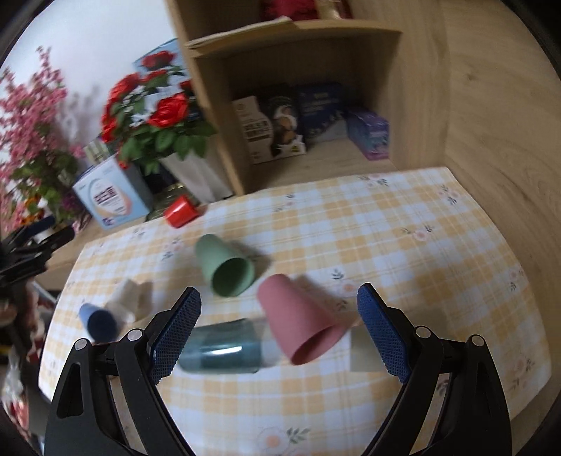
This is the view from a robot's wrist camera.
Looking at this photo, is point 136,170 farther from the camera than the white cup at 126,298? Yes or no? Yes
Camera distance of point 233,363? About 19.9cm
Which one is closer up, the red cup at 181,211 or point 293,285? Point 293,285
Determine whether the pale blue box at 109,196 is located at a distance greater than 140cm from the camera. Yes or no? No
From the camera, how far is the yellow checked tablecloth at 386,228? About 34.5cm
